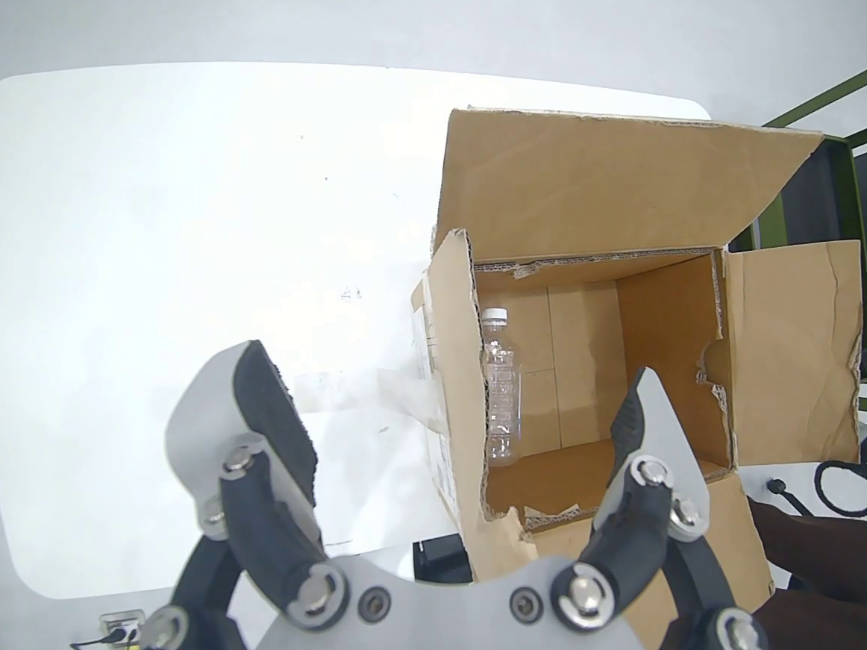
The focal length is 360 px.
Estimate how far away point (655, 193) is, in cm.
26.8
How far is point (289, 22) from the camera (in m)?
0.942
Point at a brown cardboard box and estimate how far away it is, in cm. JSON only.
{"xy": [598, 227], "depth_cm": 28.8}
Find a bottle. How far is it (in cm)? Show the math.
Position in the image: (501, 370)
Opposite edges: (498, 307), (505, 464)
Size in the image = √((505 − 498)² + (464 − 307)²) = 157 px
Actual size ≈ 18.9 cm
Distance = focal length × actual size ÷ size in the image = 360 × 18.9 ÷ 157 = 43.3 cm
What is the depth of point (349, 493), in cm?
42.8
